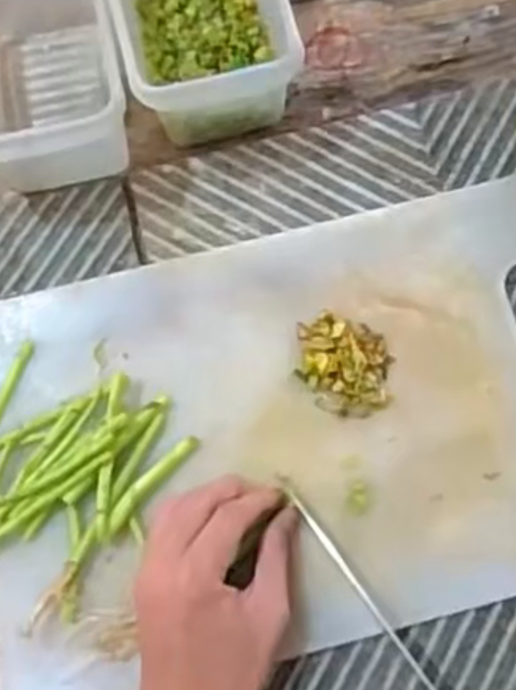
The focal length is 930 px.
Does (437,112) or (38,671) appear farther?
(437,112)

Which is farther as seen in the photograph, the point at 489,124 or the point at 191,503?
the point at 489,124

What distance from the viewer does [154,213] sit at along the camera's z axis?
608 millimetres

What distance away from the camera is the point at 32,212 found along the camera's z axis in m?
0.619

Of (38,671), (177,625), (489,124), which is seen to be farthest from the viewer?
(489,124)

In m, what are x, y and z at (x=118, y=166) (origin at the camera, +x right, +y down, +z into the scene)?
(-0.094, -0.121, 0.625)

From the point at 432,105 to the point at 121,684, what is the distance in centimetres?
40.9

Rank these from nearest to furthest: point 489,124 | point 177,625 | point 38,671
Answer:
point 177,625 → point 38,671 → point 489,124

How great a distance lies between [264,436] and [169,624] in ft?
0.436

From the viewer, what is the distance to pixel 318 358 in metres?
0.569

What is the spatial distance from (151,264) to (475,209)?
213 millimetres

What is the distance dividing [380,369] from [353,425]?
0.038 metres

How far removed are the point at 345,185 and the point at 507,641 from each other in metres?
0.294

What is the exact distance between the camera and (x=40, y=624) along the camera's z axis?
0.538 m

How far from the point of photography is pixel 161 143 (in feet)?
2.083

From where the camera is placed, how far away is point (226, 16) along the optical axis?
618 mm

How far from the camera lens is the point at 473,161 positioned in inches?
23.88

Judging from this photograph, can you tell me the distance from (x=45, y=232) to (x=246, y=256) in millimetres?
136

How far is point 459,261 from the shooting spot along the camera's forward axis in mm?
585

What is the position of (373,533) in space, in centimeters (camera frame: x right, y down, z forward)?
(6.8, 10.9, 55.1)

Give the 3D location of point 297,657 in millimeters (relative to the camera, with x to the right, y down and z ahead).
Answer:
(23, 176, 543)

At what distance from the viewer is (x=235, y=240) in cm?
60.5

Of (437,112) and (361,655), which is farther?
(437,112)
